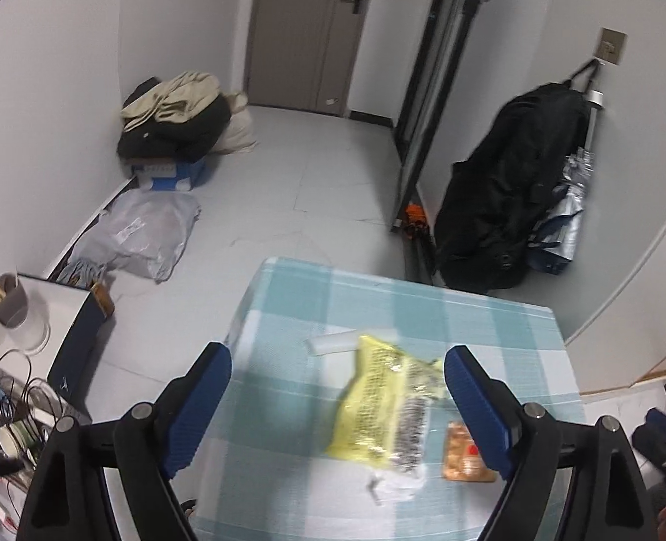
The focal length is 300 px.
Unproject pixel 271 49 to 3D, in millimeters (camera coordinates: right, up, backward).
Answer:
(-464, 1643, -1779)

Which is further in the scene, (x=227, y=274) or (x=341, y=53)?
(x=341, y=53)

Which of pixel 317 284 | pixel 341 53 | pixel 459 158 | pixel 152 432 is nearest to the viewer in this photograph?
pixel 152 432

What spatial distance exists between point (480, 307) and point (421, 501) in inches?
10.09

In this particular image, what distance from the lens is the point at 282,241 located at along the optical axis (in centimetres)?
101.8

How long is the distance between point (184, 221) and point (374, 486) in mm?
913

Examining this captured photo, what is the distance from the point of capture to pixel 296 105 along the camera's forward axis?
2117 millimetres

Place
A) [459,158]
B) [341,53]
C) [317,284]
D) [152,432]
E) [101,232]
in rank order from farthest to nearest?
[341,53]
[459,158]
[101,232]
[317,284]
[152,432]

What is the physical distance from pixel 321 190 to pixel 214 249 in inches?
22.22

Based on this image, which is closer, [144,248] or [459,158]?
[144,248]

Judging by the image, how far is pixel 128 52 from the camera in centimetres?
71.0

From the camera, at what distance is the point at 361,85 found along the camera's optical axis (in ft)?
6.47

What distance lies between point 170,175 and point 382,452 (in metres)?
1.23

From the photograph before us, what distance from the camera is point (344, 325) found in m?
0.32

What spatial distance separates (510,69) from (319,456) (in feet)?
3.04

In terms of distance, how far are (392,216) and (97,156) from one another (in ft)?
3.80

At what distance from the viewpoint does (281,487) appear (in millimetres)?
192

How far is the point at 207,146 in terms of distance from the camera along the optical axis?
3.115ft

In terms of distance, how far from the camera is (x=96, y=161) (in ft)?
2.50

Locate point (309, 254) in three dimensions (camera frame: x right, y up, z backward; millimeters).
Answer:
(-77, 52, -994)

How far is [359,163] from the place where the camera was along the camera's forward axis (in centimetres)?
157.0

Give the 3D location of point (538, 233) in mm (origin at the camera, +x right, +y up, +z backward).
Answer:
(334, 60, -407)

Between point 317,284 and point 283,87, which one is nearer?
point 317,284
